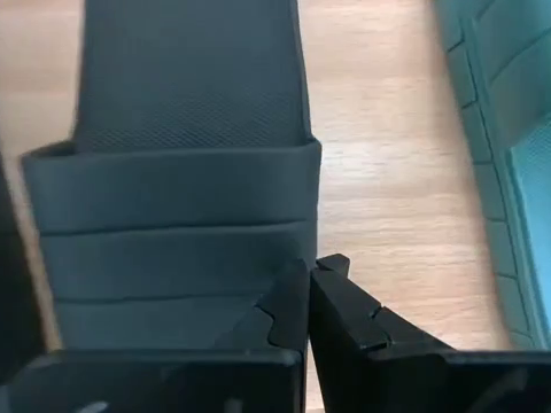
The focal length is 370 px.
**Question:** Check which of the surface at 289,281 and the surface at 224,252 is farther from the camera.
**Answer:** surface at 224,252

**Question:** Tell me if the surface at 423,130 is farther away than the surface at 141,234.
**Answer:** Yes

**Question:** Which is the more faraway one, the surface at 106,256 or the surface at 38,285?
**Answer:** surface at 38,285

**Question:** How far is the surface at 529,171 from where the picture was taken? Give it in cm. Digits only.
**Answer:** 14.9

**Question:** Tell me how far it is between the surface at 141,234 and the surface at 423,130. Give it in cm. Digits only.
**Answer:** 12.6

